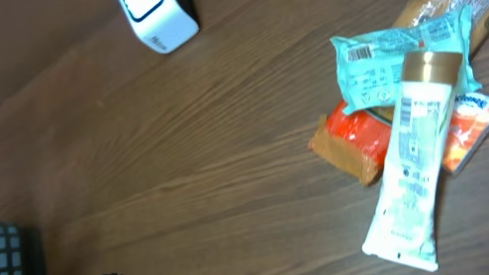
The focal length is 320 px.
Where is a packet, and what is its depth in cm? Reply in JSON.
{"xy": [370, 53], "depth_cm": 31.6}
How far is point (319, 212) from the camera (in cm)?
39.0
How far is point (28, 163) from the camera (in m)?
0.733
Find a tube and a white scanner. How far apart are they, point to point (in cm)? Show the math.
Tube: at (401, 240), depth ≈ 32.7 cm
White scanner: at (163, 19), depth ≈ 47.5 cm
Gap across the image ≈ 42.1 cm
Depth gap = 47.5 - 32.7 = 14.8 cm
Straight-line distance = √(gap across the image² + depth gap²) = √(42.1² + 14.8²) = 44.6 cm
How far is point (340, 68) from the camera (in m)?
0.336
